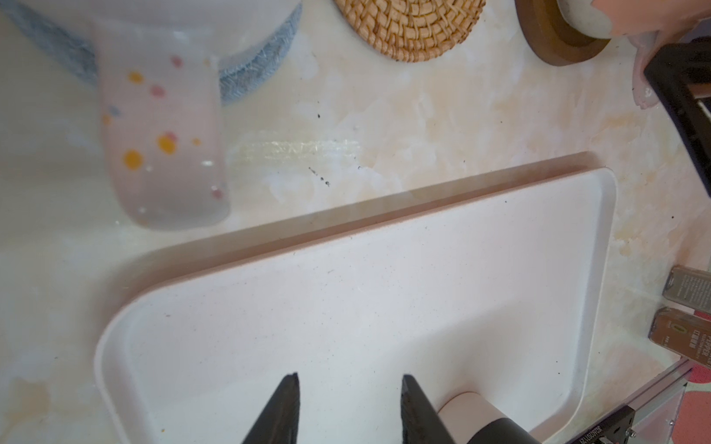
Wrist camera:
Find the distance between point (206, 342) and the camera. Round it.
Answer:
Approx. 0.15 m.
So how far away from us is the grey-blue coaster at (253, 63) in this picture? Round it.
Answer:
Approx. 0.13 m.
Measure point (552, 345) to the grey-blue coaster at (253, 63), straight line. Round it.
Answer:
Approx. 0.35 m.
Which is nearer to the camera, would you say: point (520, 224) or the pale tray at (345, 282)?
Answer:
The pale tray at (345, 282).
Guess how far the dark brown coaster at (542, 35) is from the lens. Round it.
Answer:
Approx. 0.19 m.
